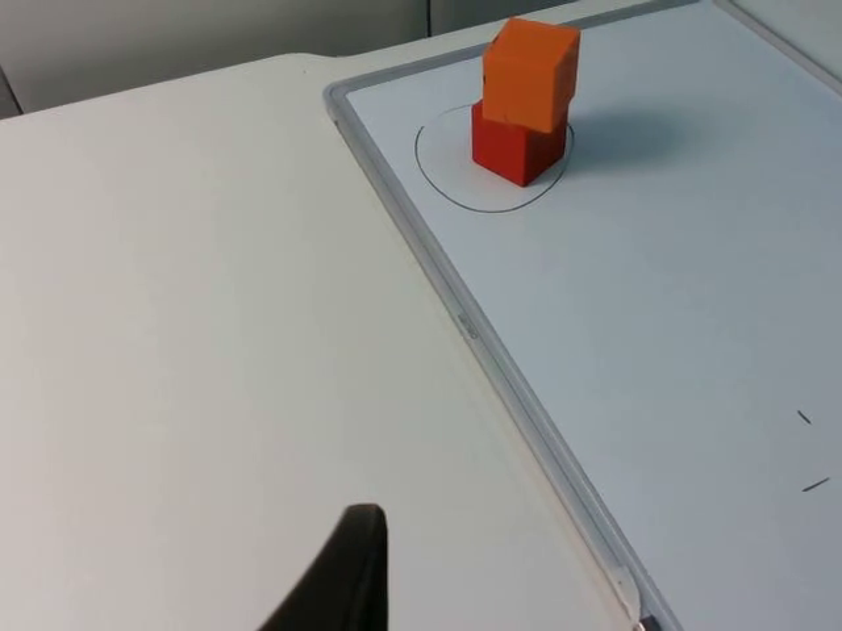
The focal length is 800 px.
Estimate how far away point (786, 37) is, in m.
0.729
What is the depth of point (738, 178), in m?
0.586
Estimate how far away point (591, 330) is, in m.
0.497
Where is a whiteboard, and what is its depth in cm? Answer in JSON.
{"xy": [659, 296], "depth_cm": 51.3}
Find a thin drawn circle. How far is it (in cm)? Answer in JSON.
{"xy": [571, 134], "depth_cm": 62.9}
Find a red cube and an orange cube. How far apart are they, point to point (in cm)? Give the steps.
Red cube: at (516, 151), depth ≈ 56.8 cm
Orange cube: at (530, 62), depth ≈ 51.5 cm
Difference in the image plane ≈ 4.5 cm
Depth difference = 56.8 − 51.5 = 5.3 cm
Total distance = √(difference in the image plane² + depth difference²) = √(4.5² + 5.3²) = 7.0 cm
